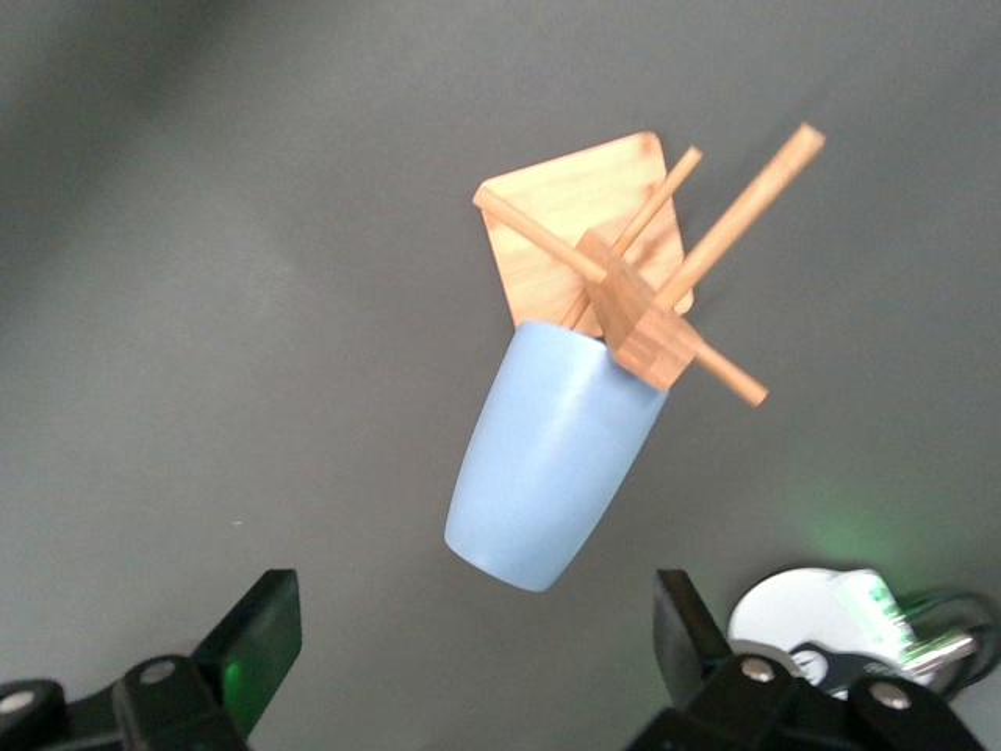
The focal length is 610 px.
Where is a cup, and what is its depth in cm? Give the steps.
Pixel: (565, 423)
Opposite edges: (488, 571), (602, 343)
Apparent size = sqrt((602 - 488)^2 + (571 - 343)^2) = 255 px
Actual size ≈ 10.8 cm
Depth = focal length * actual size / apparent size = 610 * 10.8 / 255 = 25.8 cm
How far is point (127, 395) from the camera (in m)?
0.62
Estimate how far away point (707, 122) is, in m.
0.51
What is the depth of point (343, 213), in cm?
54.8
